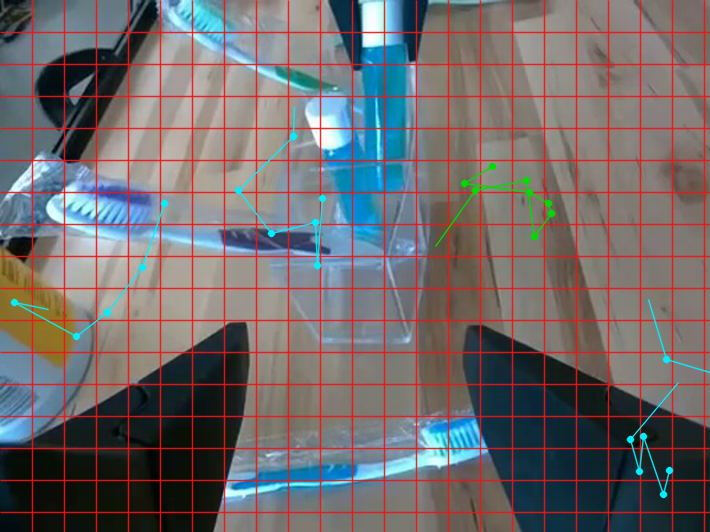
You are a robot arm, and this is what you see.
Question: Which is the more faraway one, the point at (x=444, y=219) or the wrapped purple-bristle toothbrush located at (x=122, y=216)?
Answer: point at (x=444, y=219)

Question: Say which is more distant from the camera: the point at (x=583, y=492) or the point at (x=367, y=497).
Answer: point at (x=367, y=497)

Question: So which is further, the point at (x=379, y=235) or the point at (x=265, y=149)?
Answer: point at (x=265, y=149)

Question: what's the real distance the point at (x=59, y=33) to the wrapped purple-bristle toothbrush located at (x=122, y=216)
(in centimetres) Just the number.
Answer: 385.3

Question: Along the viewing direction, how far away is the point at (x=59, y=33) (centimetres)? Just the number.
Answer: 310.7

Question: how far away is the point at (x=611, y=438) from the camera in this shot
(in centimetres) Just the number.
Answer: 6.2

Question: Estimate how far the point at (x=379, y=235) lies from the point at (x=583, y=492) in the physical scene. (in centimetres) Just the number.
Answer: 19.2

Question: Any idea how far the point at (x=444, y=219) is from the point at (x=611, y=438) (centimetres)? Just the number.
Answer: 26.8

